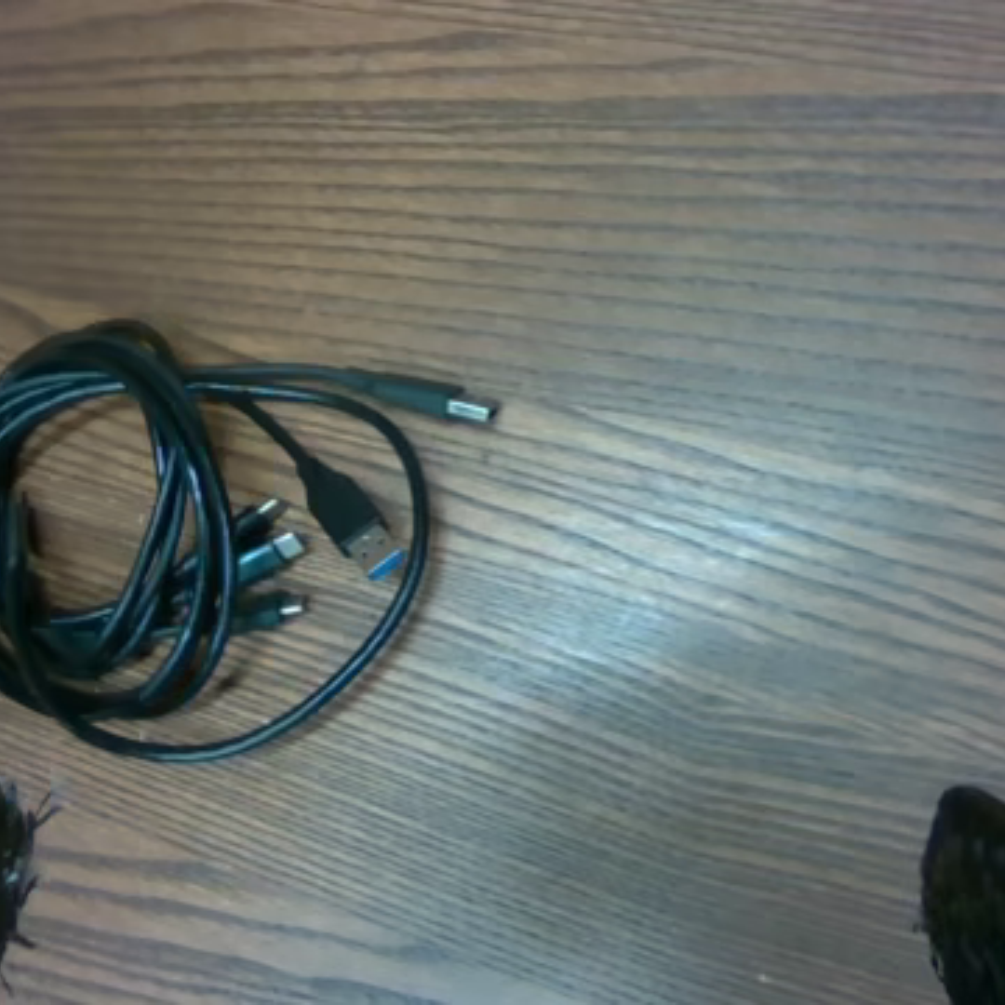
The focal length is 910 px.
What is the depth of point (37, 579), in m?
0.303
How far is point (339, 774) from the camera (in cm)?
27.3
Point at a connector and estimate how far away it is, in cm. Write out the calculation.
Location: (344, 512)
Opposite edges: (308, 467), (394, 570)
Size in the image = √((394 − 308)² + (570 − 467)²) = 134 px
Actual size ≈ 4.3 cm
Distance = focal length × actual size ÷ size in the image = 910 × 4.3 ÷ 134 = 29.2 cm
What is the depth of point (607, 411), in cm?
27.4
